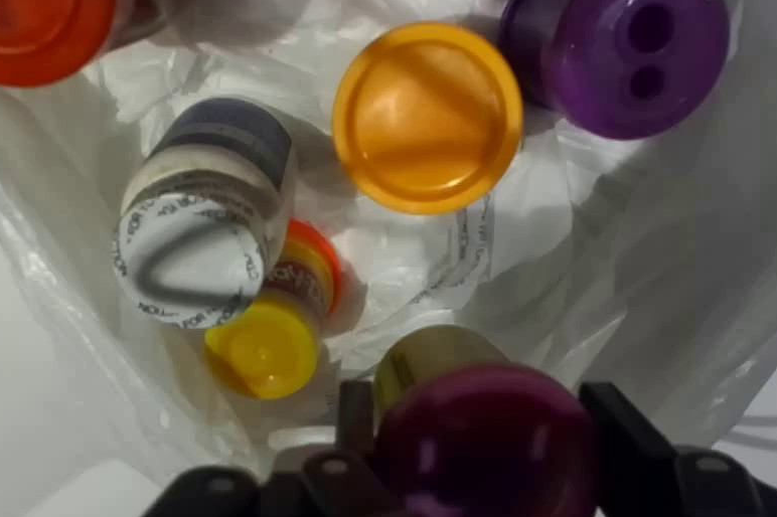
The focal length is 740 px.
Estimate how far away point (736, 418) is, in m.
0.216
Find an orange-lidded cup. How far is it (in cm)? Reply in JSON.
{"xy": [428, 120], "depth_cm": 19.7}
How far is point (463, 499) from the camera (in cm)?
15.5
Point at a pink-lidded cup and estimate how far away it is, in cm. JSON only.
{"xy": [487, 472], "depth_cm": 15.4}
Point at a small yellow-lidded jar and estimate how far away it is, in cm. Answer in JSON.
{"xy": [263, 349], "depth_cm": 23.8}
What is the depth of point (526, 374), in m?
0.152
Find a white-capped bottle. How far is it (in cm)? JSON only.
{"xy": [190, 261], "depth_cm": 18.8}
